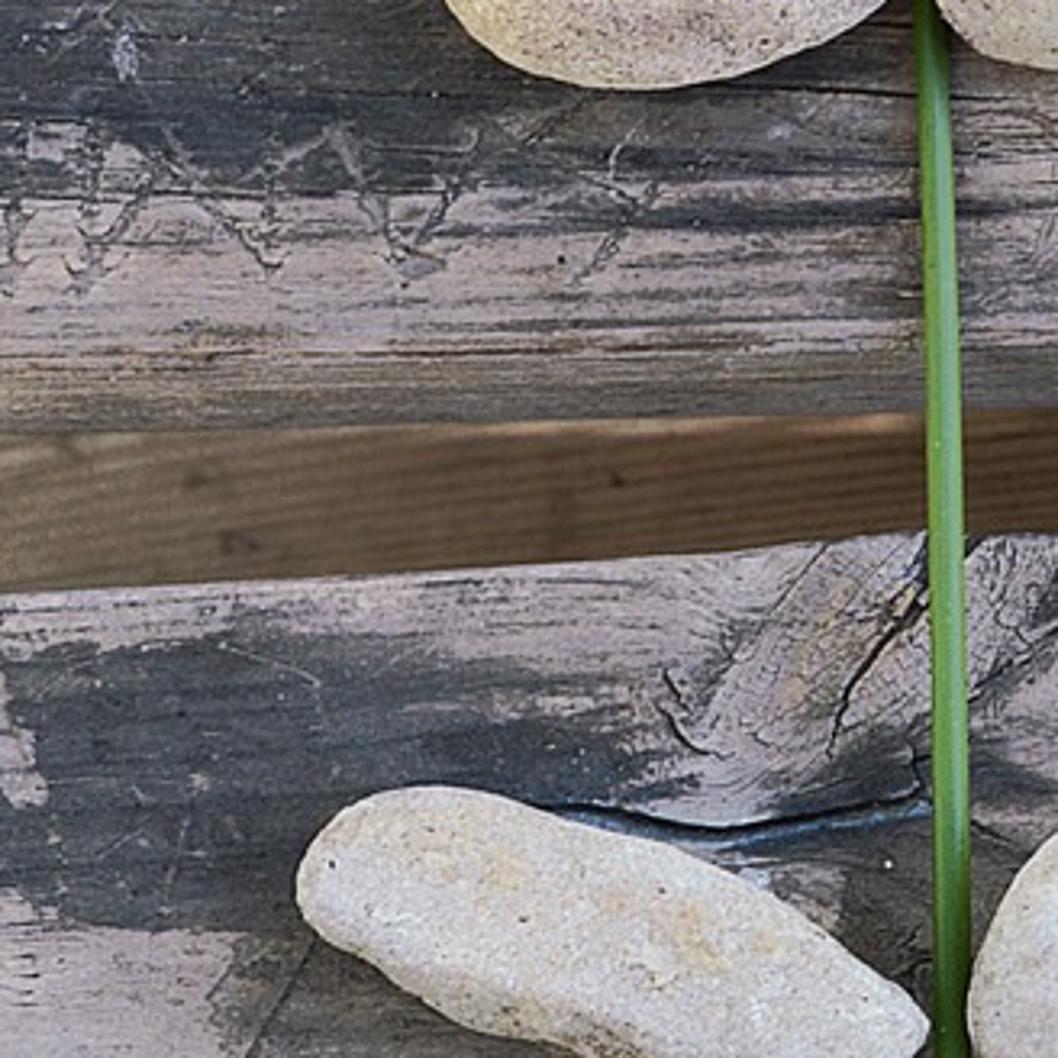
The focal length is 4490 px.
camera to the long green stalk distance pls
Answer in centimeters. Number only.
53.5
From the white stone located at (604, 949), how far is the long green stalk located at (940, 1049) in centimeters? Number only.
4.2
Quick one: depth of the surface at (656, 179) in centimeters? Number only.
55.3
